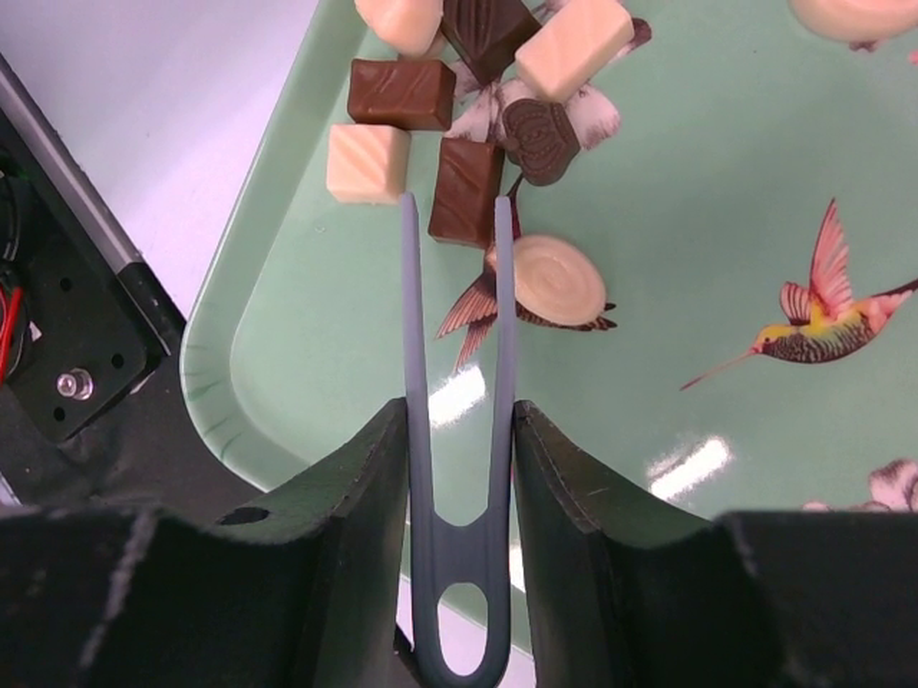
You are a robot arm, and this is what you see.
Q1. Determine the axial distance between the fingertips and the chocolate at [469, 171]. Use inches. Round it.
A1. 3 inches along the approach axis.

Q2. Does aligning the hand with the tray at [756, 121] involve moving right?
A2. Yes

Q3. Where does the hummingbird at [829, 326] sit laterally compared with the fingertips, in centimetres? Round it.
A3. It's 12 centimetres to the right.

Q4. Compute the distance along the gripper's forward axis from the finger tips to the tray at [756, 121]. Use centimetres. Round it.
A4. 9 centimetres in the pointing direction.

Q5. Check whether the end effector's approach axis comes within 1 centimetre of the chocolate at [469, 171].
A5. No

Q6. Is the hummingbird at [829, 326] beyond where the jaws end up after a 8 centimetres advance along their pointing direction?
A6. No

